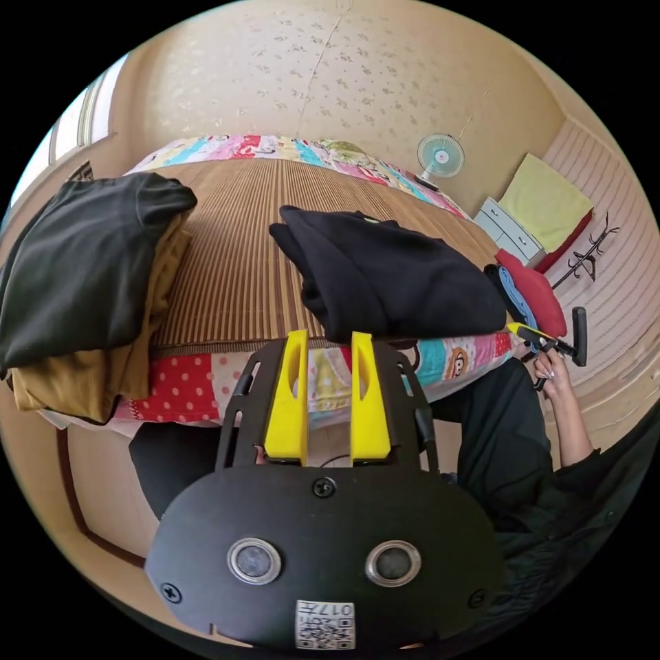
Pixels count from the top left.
- Quick one: point (x=386, y=424) nearer the lens than point (x=304, y=185)?
Options: No | Yes
- Yes
- Okay, how far behind point (x=333, y=388) does point (x=271, y=260) sit?
Options: 2.0 inches | 0.5 inches | 1.0 inches | 3.9 inches
- 2.0 inches
- depth of point (x=256, y=293)
Options: 10.0 inches | 2.6 inches | 5.1 inches
- 10.0 inches
- how far away is point (x=386, y=424) from point (x=185, y=219)
Options: 13.4 inches | 21.2 inches
- 13.4 inches
